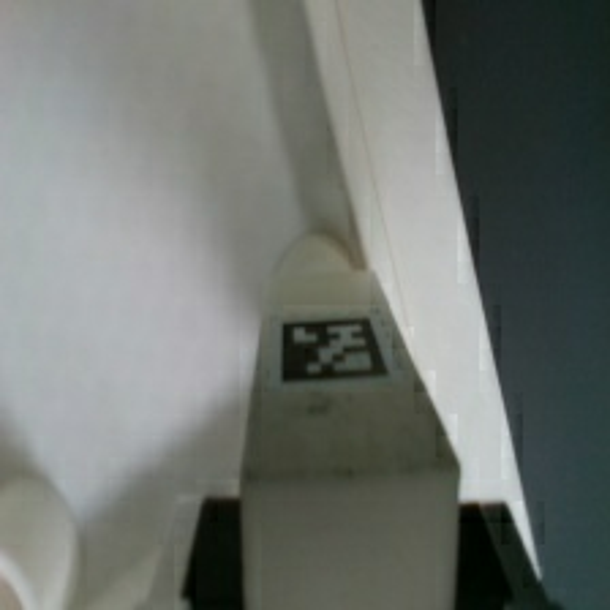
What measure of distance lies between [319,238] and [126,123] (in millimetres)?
68

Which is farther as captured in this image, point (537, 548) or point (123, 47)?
point (537, 548)

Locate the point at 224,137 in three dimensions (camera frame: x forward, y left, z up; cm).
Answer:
(14.4, 2.8, 3.1)

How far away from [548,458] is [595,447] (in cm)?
1.8

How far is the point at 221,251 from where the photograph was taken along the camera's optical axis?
0.489ft

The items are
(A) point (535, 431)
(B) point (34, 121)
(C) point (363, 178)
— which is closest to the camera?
(C) point (363, 178)

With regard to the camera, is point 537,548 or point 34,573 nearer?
point 34,573

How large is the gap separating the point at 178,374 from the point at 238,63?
0.06 m

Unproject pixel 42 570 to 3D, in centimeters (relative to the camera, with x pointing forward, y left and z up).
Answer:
(14.3, 8.9, -5.1)

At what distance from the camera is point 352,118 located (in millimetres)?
119

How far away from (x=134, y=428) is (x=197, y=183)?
0.06 m

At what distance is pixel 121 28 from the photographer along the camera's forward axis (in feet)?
0.46

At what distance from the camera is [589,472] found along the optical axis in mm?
165

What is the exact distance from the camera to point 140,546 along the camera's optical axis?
160mm

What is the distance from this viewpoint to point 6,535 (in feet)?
0.47

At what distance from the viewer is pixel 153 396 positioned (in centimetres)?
15.4

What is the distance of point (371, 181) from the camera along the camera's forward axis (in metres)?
0.12

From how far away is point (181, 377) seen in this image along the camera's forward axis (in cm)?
15.4

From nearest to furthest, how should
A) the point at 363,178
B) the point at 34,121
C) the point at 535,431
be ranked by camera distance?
the point at 363,178
the point at 34,121
the point at 535,431

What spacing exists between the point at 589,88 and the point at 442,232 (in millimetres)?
69

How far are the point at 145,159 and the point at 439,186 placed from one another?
0.311 ft

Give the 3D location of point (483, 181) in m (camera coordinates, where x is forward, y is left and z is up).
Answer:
(0.150, -0.060, 0.023)
